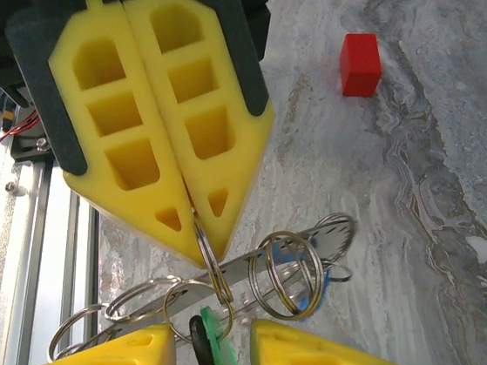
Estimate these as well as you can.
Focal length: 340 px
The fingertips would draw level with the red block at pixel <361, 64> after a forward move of 28 cm.
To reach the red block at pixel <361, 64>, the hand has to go right.
